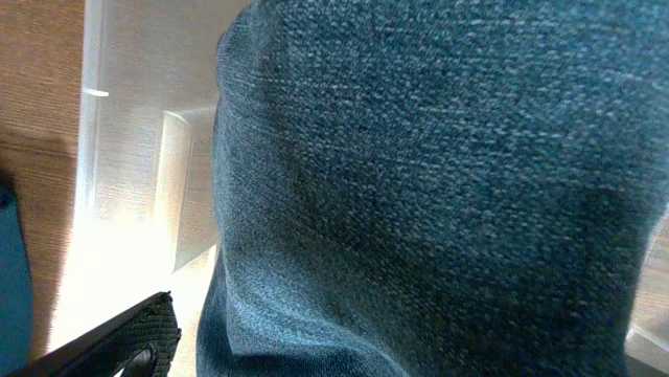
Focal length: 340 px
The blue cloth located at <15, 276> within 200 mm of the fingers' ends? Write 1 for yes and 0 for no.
0
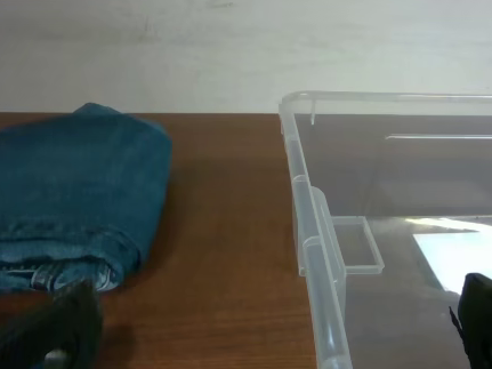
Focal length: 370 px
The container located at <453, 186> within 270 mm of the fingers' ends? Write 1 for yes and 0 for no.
0
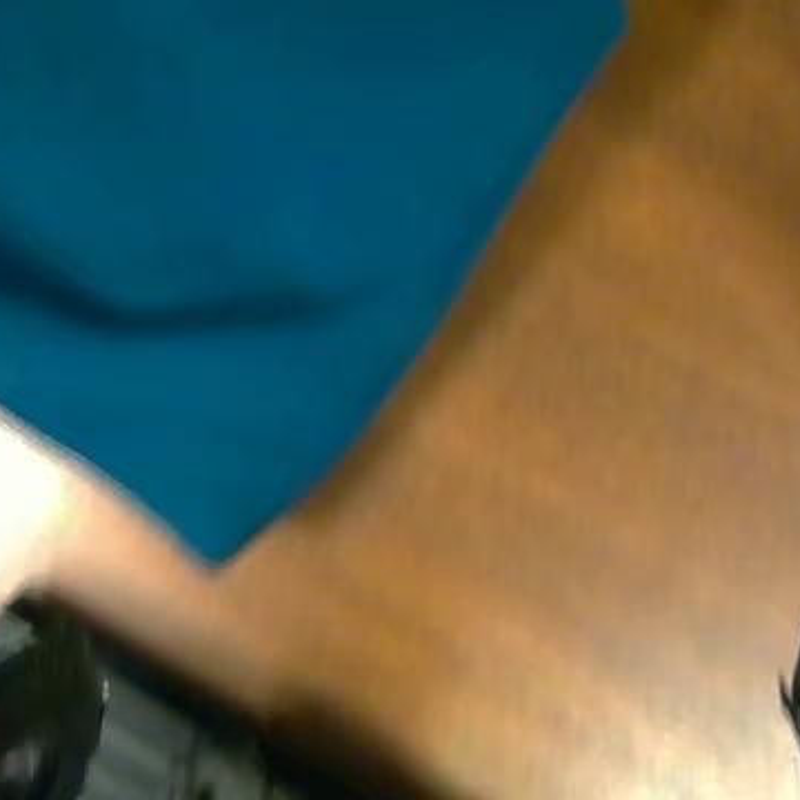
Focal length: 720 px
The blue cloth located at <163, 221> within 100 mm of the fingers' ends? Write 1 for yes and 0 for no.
0
